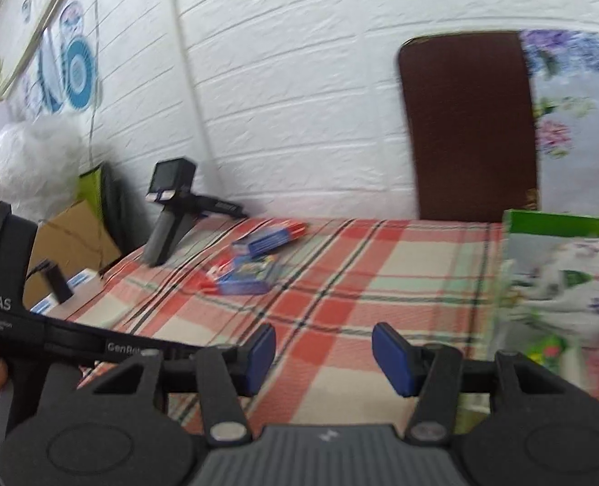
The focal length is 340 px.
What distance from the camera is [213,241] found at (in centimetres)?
53.6

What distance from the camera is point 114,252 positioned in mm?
664

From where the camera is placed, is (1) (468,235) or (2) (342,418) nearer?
(2) (342,418)

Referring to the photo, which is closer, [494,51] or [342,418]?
[342,418]

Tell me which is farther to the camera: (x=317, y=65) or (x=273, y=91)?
(x=273, y=91)

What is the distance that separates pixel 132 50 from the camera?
58.8cm

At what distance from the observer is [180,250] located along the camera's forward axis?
1.770 ft

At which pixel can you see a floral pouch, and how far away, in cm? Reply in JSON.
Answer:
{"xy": [566, 284], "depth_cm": 15.8}

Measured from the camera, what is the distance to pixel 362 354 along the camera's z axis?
0.25m

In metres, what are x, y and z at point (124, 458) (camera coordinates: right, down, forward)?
(-0.031, 0.036, 0.044)

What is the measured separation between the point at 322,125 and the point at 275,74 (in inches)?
4.36

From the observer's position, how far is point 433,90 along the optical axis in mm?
366

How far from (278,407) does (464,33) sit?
433 mm

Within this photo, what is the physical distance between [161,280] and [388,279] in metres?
0.31

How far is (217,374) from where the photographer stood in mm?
80

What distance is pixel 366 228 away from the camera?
45.9cm

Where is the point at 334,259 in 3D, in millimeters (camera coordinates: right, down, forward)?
(41, 19, 400)

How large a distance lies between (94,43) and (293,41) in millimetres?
604
